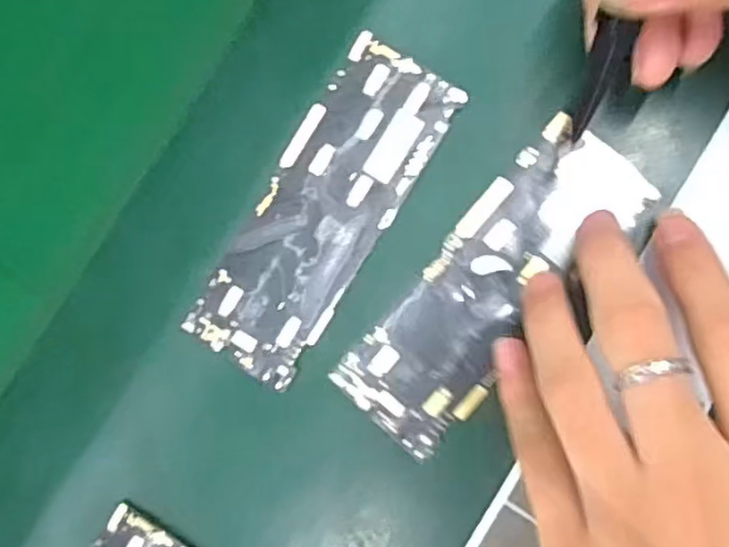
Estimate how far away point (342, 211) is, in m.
0.247
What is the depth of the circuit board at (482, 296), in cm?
24.5
